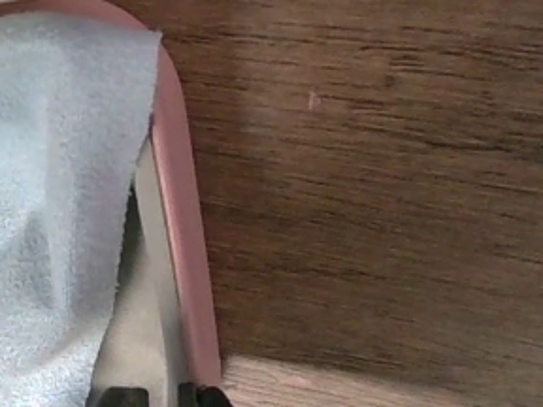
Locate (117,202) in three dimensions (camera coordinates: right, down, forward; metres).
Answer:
(-0.020, 0.000, 0.093)

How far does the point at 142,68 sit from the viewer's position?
3.50 inches

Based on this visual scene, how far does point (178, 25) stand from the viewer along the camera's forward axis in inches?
3.69

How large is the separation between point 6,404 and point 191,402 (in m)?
0.035

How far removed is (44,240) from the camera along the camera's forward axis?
0.321ft

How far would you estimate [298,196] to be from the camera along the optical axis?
100 millimetres

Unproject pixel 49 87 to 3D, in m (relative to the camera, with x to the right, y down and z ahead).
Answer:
(-0.027, -0.014, 0.088)

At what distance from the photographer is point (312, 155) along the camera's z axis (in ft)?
0.321

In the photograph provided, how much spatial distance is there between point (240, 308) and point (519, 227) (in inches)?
1.51

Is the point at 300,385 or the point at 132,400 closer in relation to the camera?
the point at 132,400

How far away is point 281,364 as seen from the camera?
0.110m

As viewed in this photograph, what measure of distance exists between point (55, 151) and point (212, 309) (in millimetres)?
33

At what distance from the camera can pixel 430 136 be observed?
0.095m

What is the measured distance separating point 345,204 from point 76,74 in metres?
0.039

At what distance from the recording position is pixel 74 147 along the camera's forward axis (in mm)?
89

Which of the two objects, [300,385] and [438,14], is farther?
[300,385]

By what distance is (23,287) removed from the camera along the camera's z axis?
0.099 m

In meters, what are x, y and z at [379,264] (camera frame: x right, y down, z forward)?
(0.014, 0.008, 0.102)
